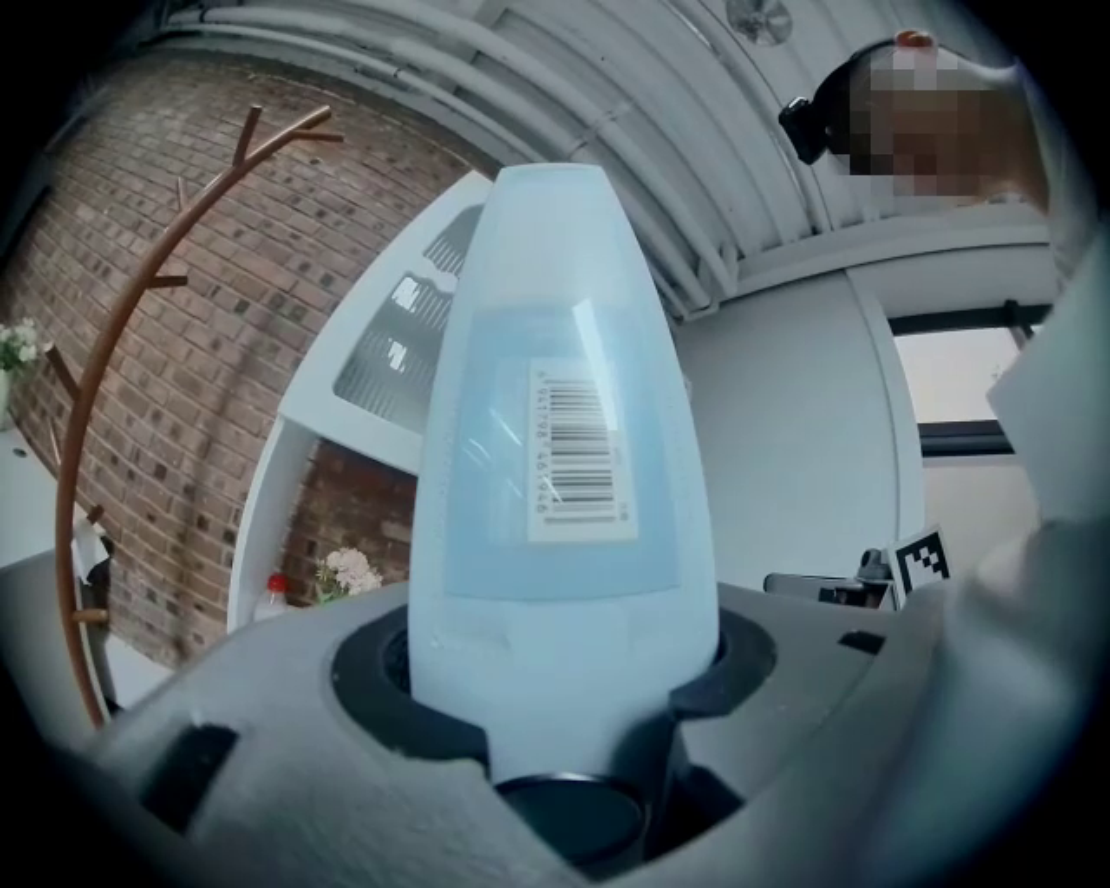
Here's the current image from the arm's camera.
**The barcode label less wide than 1.3 cm?**
No.

**Estimate the camera's range to the barcode label. Give it in cm. Digits only.**
7

